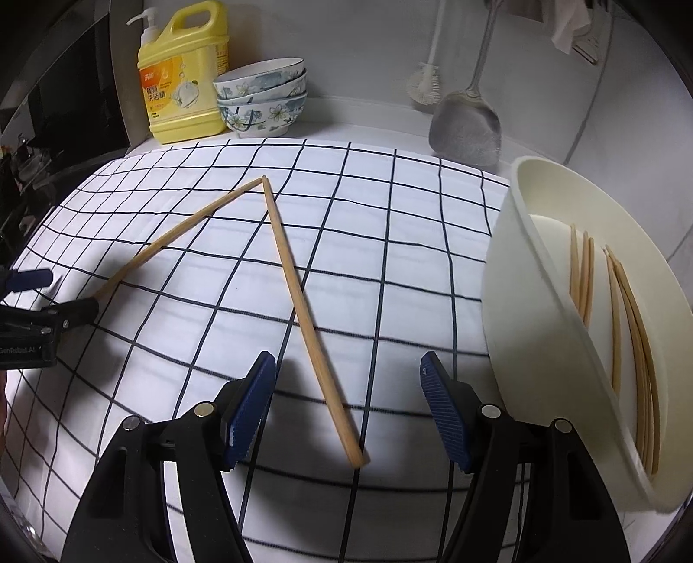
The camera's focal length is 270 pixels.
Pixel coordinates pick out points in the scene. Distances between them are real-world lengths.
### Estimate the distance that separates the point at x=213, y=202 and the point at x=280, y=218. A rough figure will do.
around 7 cm

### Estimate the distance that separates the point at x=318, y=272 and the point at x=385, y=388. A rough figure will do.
around 8 cm

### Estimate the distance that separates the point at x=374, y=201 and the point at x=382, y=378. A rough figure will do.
around 15 cm

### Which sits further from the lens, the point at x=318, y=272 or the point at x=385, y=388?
the point at x=318, y=272

